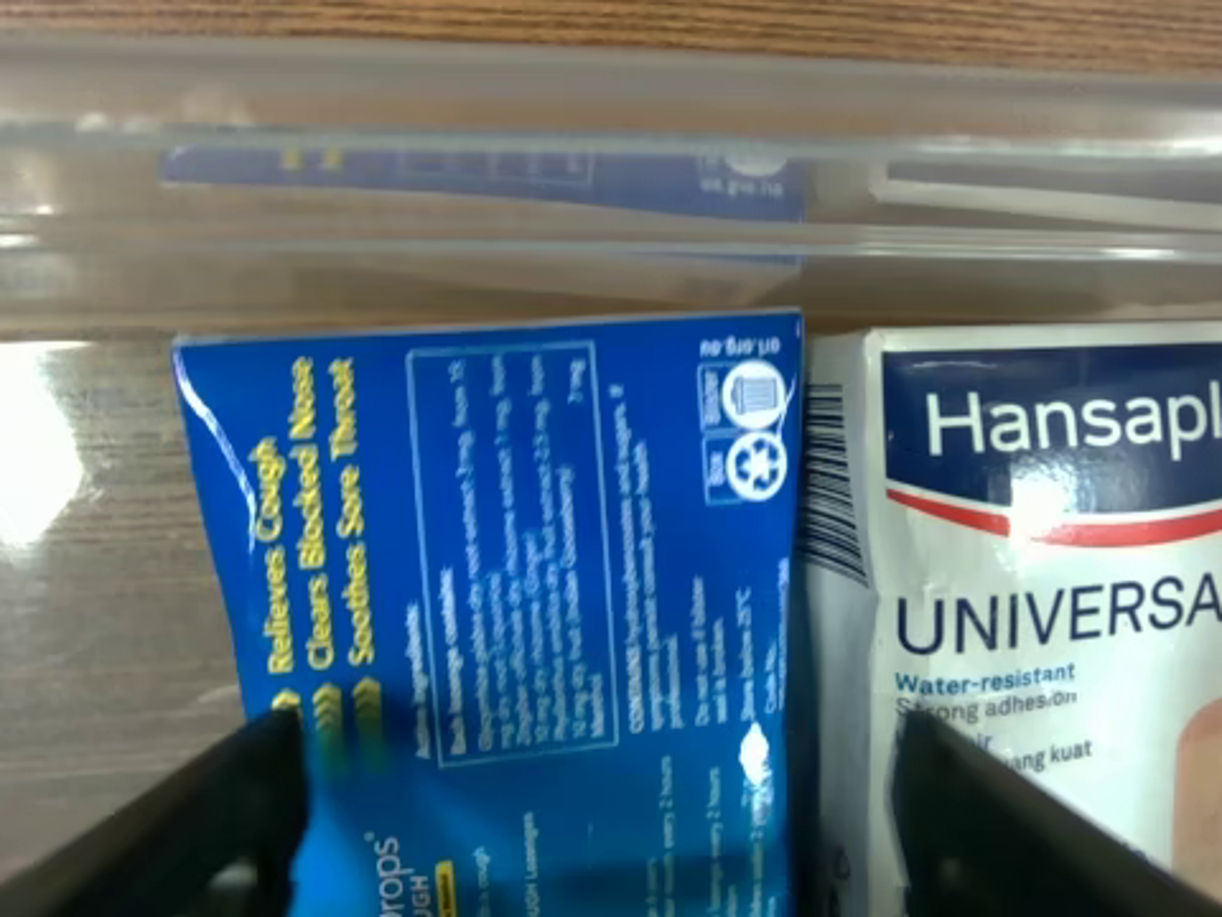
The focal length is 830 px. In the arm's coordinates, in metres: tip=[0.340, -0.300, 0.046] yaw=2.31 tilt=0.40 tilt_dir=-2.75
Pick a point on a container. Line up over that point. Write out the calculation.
Container: at (11, 250)
Going straight down, the gripper lands at: (582, 711)
Offset right in the image ≈ -0.088 m
Offset up in the image ≈ 0.062 m
Image right, in the arm's axes = (cos(yaw), sin(yaw)) = (cos(2.31), sin(2.31)) = (-0.674, 0.739)
Image up, in the arm's axes = (-sin(yaw), cos(yaw)) = (-0.739, -0.674)
Move = offset right · image right + offset up · image up = -0.088 · (-0.674, 0.739) + 0.062 · (-0.739, -0.674) = (0.013, -0.107) m
New position = tip + move = (0.340, -0.300) + (0.013, -0.107) = (0.353, -0.407) m
Length of the move = √(0.013² + (-0.107)²) = 0.108 m
Lined up before the move (within 0.02 m)? 0.108 ≥ 0.02, so no
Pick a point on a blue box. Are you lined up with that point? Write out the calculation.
Blue box: at (505, 594)
Going straight down, the gripper lands at: (582, 711)
Offset right in the image ≈ -0.010 m
Offset up in the image ≈ 0.016 m
Image right, in the arm's axes = (cos(yaw), sin(yaw)) = (cos(2.31), sin(2.31)) = (-0.674, 0.739)
Image up, in the arm's axes = (-sin(yaw), cos(yaw)) = (-0.739, -0.674)
Move = offset right · image right + offset up · image up = -0.010 · (-0.674, 0.739) + 0.016 · (-0.739, -0.674) = (-0.005, -0.018) m
New position = tip + move = (0.340, -0.300) + (-0.005, -0.018) = (0.335, -0.318) m
Length of the move = √((-0.005)² + (-0.018)²) = 0.019 m
Lined up (within 0.02 m)? 0.019 < 0.02, so yes
